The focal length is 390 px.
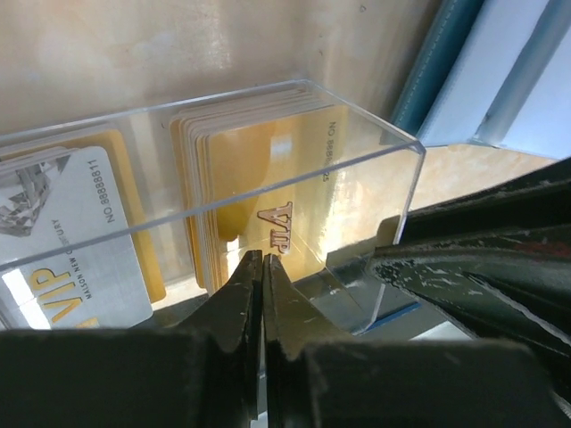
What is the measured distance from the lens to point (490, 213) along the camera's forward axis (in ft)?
0.42

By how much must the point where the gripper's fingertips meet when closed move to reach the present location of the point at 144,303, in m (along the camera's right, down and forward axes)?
(-0.051, 0.019, 0.013)

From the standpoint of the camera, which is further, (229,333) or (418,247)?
(418,247)

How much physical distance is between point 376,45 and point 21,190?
143mm

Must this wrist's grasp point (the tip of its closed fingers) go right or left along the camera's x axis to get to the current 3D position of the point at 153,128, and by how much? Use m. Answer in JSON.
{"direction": "left", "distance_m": 0.037}

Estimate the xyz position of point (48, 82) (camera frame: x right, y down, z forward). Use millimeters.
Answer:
(-71, -40, 111)

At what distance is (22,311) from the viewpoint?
128mm

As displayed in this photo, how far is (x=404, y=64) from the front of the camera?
17.8 cm

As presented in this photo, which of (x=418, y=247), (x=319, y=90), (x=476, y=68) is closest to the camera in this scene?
(x=418, y=247)

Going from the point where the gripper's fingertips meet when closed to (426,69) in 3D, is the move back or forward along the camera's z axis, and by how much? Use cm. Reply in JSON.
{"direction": "forward", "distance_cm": 2.0}

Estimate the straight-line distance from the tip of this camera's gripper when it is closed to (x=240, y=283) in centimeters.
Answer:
4.3

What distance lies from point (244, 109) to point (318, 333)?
0.09 meters

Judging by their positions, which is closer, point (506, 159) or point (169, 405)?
point (169, 405)

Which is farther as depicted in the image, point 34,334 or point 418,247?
point 418,247

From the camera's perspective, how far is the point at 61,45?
0.351 feet

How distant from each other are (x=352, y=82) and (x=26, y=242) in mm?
140

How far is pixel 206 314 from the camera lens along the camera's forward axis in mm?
85

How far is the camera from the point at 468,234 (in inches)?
5.06

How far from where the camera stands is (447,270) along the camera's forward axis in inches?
4.83

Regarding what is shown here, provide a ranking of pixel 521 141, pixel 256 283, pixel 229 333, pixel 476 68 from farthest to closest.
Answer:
pixel 521 141 → pixel 476 68 → pixel 256 283 → pixel 229 333

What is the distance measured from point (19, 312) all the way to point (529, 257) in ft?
0.52

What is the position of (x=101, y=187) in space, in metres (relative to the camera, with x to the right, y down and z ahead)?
(-0.060, -0.009, 0.122)

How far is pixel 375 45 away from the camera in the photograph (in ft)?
0.54

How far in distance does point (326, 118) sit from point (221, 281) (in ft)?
0.26

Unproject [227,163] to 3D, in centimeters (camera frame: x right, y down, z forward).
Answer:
(-2.0, -1.7, 12.7)

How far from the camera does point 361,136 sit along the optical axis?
0.14 meters

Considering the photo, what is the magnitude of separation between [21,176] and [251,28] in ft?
0.29
